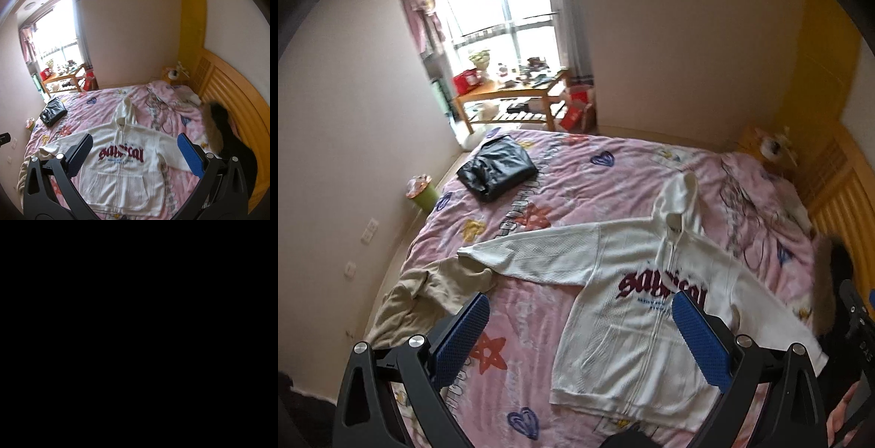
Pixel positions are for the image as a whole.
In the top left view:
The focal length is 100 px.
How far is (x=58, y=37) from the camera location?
161.7 centimetres

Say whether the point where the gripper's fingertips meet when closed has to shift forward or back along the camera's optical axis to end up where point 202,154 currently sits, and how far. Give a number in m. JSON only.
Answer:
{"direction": "back", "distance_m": 0.054}

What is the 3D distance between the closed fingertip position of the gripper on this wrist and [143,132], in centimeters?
69.2

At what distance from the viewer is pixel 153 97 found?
1.079 meters

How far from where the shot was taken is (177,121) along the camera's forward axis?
84.2cm

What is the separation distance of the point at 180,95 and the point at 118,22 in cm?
134.7

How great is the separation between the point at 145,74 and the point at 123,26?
3.001ft

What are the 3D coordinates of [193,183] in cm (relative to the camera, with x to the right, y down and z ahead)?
(38.2, 48.0, 48.2)

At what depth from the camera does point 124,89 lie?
120.1cm

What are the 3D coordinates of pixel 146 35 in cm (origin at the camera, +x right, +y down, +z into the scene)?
(18.5, -112.5, 134.1)

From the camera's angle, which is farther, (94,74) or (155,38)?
(94,74)

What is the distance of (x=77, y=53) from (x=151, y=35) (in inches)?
68.17

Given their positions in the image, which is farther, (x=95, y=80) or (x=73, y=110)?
(x=95, y=80)

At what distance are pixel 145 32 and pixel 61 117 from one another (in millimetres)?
1607

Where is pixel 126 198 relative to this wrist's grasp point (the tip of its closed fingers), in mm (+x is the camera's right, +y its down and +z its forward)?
(-49, 508, 344)

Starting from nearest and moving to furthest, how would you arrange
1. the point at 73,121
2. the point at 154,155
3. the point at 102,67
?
the point at 154,155 → the point at 73,121 → the point at 102,67

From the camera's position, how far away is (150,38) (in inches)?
54.32

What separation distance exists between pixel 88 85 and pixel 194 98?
1775mm

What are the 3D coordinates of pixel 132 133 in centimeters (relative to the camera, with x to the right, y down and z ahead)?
(-1.9, 19.2, 79.9)

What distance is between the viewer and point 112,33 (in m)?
1.295

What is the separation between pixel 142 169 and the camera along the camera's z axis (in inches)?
23.99

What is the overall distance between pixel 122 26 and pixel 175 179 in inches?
73.82

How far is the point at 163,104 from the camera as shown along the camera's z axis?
3.278ft

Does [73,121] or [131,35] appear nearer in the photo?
[73,121]

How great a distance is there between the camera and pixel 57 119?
0.892m

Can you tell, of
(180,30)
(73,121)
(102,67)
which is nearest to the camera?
(73,121)

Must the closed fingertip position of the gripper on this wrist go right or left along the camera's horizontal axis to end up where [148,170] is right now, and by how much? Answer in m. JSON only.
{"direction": "right", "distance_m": 0.088}
